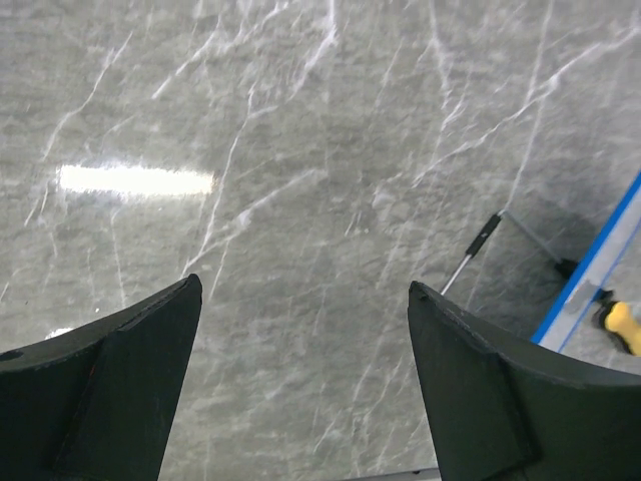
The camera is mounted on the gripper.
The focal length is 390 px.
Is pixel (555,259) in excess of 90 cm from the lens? no
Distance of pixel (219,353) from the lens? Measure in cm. 36.4
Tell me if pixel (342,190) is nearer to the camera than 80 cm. yes
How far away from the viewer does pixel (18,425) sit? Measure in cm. 6.2
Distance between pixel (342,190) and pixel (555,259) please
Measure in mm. 269
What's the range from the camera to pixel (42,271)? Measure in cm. 32.6
